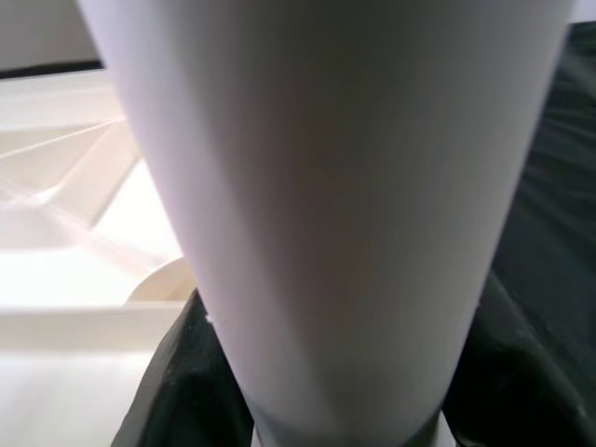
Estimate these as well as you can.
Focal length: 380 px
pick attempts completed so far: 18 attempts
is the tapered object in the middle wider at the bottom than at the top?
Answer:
no, it's wider at the top and narrows toward the bottom.
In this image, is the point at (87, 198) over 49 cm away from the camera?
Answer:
no
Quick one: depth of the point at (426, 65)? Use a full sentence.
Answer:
The point at (426, 65) has a depth from the camera of 4.0 cm.
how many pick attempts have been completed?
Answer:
18 attempts
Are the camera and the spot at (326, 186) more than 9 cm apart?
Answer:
no
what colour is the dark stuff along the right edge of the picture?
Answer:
it's black.
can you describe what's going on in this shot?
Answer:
a big, pale tapered object fills the middle of the view, very close to the camera, with dark gripper parts on both sides of its lower end. behind it on the left are bright white surfaces with a raised edge, and on the right is a dark, fabric-like area.
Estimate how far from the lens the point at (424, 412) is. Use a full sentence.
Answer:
The range from the camera to the point at (424, 412) is 6.1 cm.
